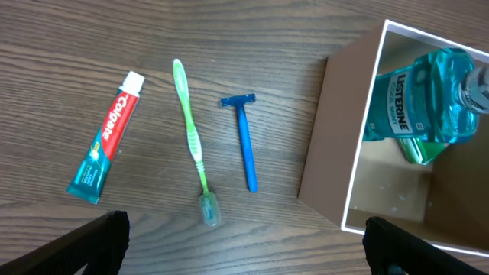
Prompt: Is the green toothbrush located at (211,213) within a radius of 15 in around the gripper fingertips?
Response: Yes.

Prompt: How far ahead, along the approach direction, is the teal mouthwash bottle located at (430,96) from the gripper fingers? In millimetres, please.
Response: ~115 mm.

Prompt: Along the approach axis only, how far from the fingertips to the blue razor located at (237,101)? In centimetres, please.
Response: ~20.1 cm.

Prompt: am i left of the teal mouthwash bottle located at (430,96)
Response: Yes.

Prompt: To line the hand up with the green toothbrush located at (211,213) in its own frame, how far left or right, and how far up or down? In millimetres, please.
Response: 36 mm to the left, 116 mm down.

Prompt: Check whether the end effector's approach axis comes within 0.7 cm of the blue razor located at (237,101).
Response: No.

